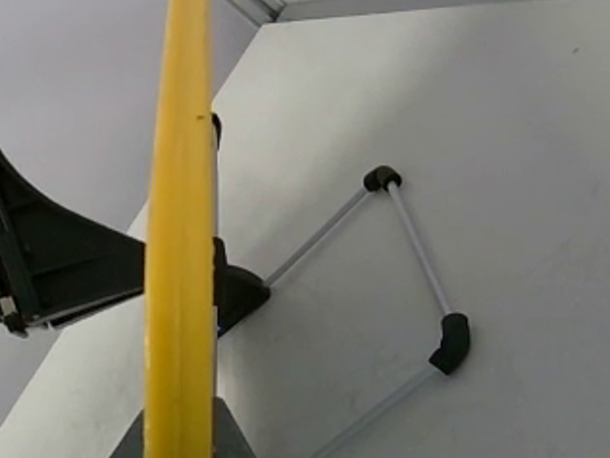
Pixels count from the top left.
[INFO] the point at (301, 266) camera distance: 0.45 m
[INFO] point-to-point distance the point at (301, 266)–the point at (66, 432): 0.30 m
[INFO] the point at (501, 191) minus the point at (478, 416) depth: 0.07 m
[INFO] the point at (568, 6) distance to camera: 0.39 m
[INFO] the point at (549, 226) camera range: 0.32 m
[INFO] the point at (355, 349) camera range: 0.37 m
